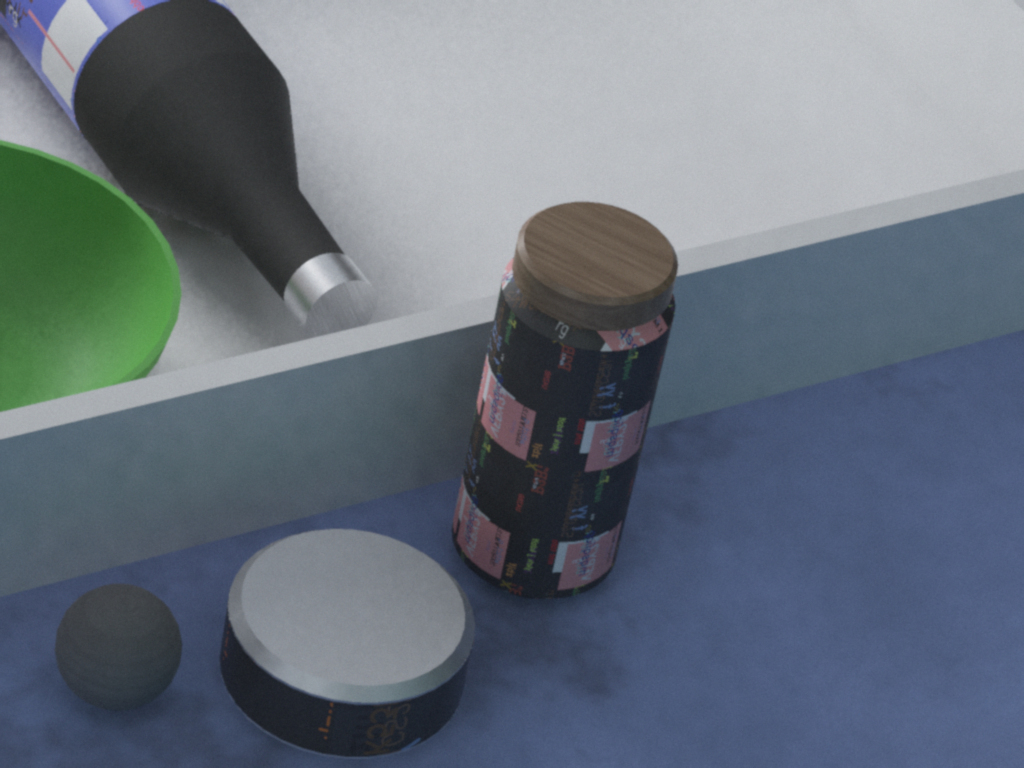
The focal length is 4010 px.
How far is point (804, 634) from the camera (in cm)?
144.6
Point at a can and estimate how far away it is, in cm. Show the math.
Location: (346, 643)
Edge pixels: (224, 624), (468, 662)
Size in pixels = √((468 - 224)² + (662 - 624)²) = 247 px
Actual size ≈ 8.4 cm
Depth = focal length × actual size / size in pixels = 4010 × 8.4 / 247 = 136.4 cm
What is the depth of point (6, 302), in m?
1.504
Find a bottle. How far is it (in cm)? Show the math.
Location: (195, 134)
Edge pixels: (133, 199), (286, 86)
Size in pixels = √((286 - 133)² + (199 - 86)²) = 190 px
Actual size ≈ 7.3 cm
Depth = focal length × actual size / size in pixels = 4010 × 7.3 / 190 = 154.1 cm
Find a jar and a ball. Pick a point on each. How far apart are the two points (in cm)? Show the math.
Jar: pixel (565, 399), depth ≈ 137.0 cm
Ball: pixel (118, 647), depth ≈ 133.3 cm
Offset in the image plane ≈ 17.0 cm
Depth offset = 137.0 - 133.3 = 3.7 cm
Straight-line distance = √(offset in the image plane² + depth offset²) = √(17.0² + 3.7²) = 17.4 cm
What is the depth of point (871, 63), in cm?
172.6
